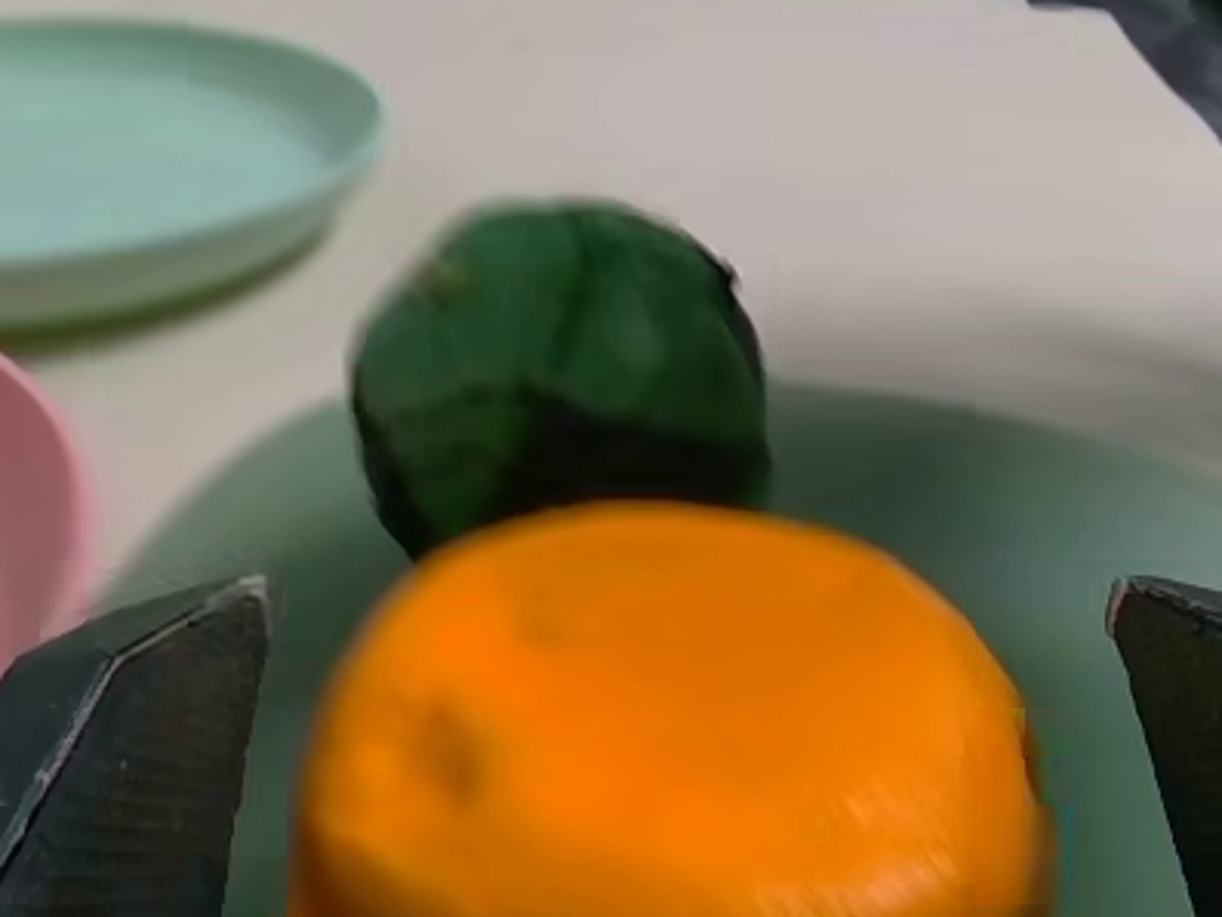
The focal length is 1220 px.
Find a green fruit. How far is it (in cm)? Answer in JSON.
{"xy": [564, 358], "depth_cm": 13.4}
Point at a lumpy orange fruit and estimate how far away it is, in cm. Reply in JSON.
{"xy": [666, 887], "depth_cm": 7.3}
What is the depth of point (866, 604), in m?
0.095
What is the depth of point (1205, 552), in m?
0.200
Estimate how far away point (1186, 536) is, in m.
0.204
